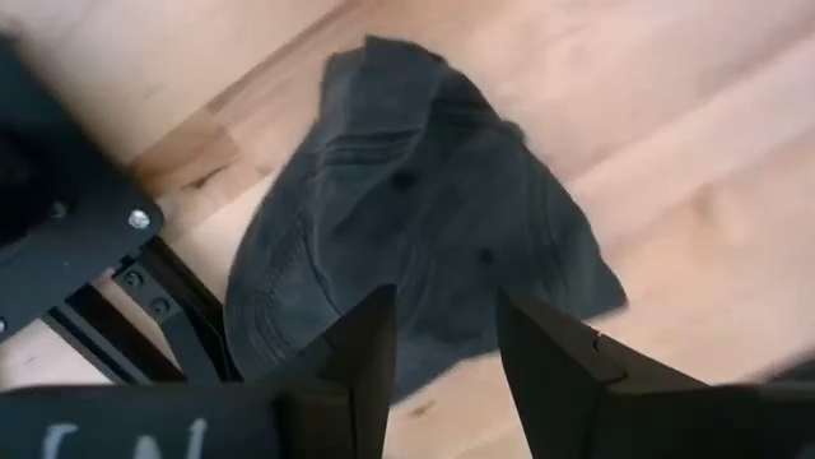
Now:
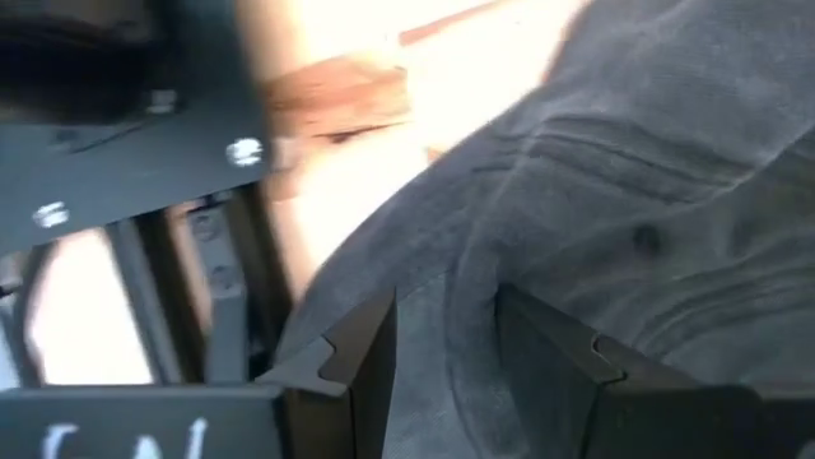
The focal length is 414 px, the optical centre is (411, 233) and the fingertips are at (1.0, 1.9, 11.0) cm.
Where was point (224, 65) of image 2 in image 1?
[95, 167]
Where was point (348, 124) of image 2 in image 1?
[201, 172]
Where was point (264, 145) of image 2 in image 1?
[147, 209]
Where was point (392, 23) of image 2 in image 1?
[196, 100]
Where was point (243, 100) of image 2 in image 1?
[119, 184]
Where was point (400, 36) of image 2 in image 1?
[208, 109]
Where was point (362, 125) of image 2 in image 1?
[211, 170]
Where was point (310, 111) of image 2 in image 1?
[170, 173]
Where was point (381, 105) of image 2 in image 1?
[218, 152]
